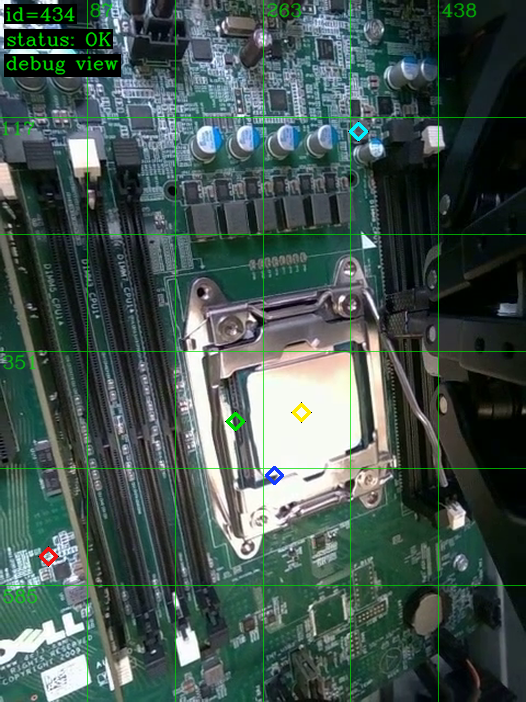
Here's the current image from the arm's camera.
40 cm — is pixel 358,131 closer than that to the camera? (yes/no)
Yes.
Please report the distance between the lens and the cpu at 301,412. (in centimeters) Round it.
15 cm.
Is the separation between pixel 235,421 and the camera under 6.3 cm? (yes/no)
No.
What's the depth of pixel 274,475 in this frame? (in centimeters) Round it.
15 cm.
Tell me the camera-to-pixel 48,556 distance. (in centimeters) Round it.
13 cm.
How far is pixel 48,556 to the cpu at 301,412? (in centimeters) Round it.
9 cm.
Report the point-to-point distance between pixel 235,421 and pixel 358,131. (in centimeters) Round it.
11 cm.
